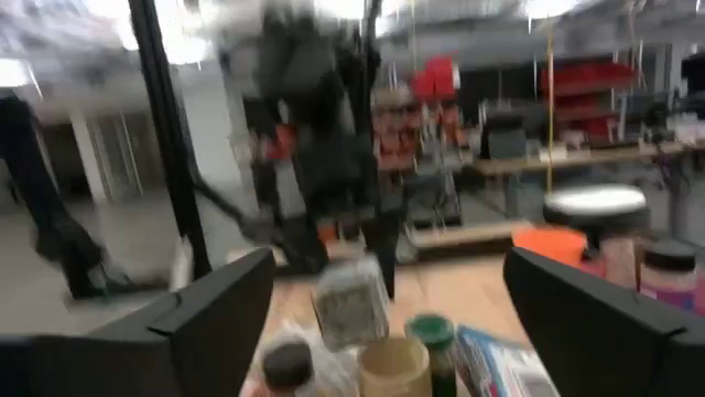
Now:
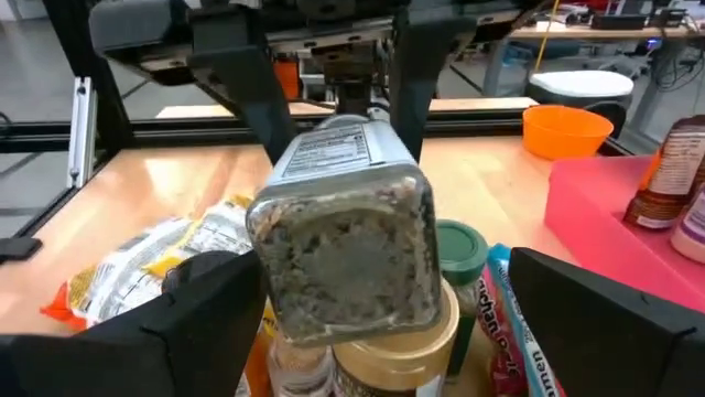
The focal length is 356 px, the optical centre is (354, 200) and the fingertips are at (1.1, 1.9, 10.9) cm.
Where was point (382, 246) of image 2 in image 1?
[360, 303]
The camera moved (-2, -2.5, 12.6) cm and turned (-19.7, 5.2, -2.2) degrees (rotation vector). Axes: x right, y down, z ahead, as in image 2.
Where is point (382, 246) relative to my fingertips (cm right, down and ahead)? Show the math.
Same point in image 1: (360, 303)
Lens distortion: small
Corrected for the turn = (360, 303) rotated by (19.7, -5.2, 2.2) degrees = (326, 177)
Disparity in y = 177 - 246 = -69 px
Pixels from centre = 177 - 200 = -23 px
Depth = (focal length * move down - pixels from centre * move ahead) / disparity = (356 * (-2.5) - (-23) * 12.6) / (-69) = (-890 - (-289.8)) / (-69) = -600.2 / (-69) = 8.7 cm
Right of the camera = (x - centre x) * depth / focal length = (382 - 354) * 8.7 / 356 = 0.7 cm
Down from the camera = (y - centre y) * depth / focal length = (246 - 200) * 8.7 / 356 = 1.1 cm
From the fingertips = (right, down, depth) - fingertips = (0.7, 1.1, 8.7) - (1.1, 1.9, 10.9) = (-0.4, -0.8, -2.2) cm
Between the fingers? maybe
